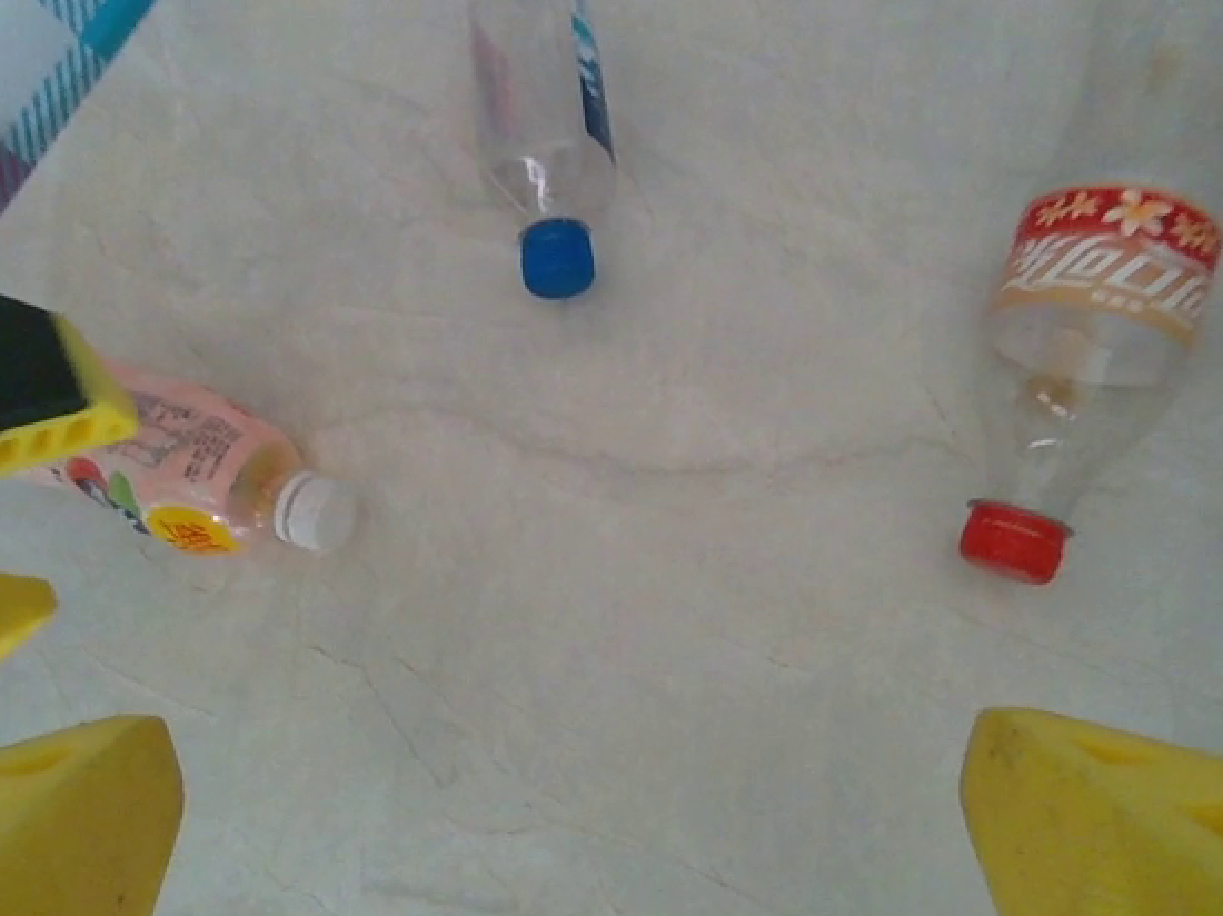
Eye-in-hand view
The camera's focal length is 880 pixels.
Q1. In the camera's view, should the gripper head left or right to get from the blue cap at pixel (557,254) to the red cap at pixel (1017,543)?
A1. right

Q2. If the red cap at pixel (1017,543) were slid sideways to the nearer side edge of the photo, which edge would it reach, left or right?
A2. right

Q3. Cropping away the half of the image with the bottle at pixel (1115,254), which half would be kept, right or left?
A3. left

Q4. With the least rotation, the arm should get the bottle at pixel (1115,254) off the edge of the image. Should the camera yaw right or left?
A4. left

